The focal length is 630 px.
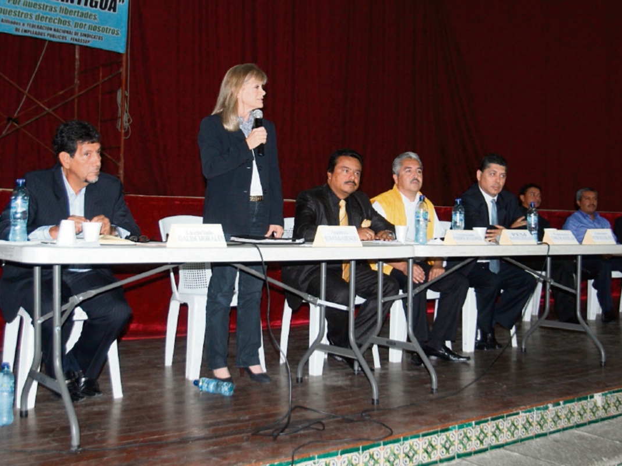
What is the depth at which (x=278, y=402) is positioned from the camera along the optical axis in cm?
231

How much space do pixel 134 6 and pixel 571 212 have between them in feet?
13.9

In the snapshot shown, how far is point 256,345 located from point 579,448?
1.30m

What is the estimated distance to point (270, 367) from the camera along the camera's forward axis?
296 centimetres

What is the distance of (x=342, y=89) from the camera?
17.6 ft

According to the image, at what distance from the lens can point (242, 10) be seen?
485 cm

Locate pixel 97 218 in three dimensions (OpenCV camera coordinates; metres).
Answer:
(-0.71, -0.05, 2.10)

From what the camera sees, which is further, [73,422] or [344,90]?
[344,90]

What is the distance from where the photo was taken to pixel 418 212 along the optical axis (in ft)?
9.10

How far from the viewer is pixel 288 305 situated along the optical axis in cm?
295

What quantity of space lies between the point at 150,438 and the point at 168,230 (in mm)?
1338

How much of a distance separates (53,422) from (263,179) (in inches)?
46.8

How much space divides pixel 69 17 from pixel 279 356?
278cm

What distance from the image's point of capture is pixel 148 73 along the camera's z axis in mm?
4520

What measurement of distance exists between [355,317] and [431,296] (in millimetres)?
526

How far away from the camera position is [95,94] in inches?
178

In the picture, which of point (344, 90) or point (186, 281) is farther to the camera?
point (344, 90)

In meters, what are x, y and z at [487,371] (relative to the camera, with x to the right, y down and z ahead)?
(0.82, 0.64, 2.94)

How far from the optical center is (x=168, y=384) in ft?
8.54

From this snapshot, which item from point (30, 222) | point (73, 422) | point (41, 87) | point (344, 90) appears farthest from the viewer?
point (344, 90)

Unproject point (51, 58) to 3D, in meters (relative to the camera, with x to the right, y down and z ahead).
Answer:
(-1.82, -1.22, 4.39)

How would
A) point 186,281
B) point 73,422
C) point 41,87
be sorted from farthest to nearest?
point 41,87
point 186,281
point 73,422

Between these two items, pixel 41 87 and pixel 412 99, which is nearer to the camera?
pixel 41 87
